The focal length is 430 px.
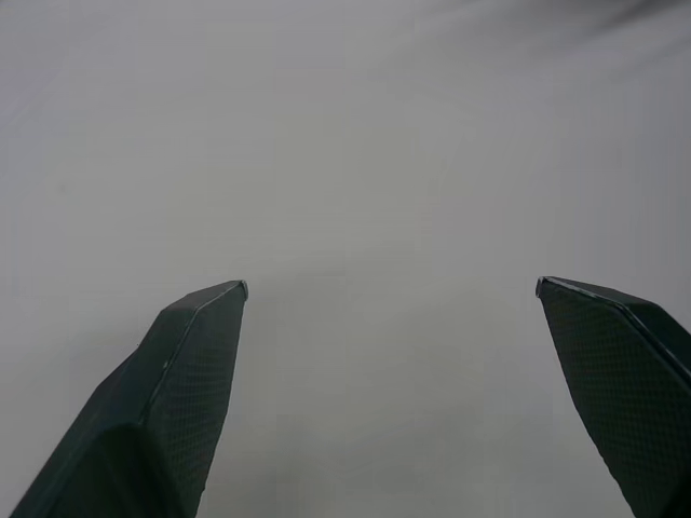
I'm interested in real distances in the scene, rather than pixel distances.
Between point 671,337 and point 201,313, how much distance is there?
75 millimetres

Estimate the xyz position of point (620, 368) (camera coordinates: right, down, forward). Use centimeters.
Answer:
(4.6, 1.8, 7.0)

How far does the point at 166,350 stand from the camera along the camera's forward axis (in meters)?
0.063

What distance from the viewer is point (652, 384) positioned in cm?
6.3

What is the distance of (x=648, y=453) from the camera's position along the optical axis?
64 mm

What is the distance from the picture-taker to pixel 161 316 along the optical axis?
71mm

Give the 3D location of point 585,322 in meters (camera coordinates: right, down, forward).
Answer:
(0.046, 0.012, 0.081)

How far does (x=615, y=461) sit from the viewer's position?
72mm

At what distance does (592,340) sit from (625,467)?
2.1 cm

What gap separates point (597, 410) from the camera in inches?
3.02

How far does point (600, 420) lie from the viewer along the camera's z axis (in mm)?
76

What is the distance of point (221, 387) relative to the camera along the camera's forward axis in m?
0.080

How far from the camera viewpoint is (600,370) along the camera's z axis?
7.5 cm

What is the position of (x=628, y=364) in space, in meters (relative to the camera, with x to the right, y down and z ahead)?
(0.046, 0.017, 0.068)

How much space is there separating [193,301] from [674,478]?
80 mm

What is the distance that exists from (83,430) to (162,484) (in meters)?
0.013
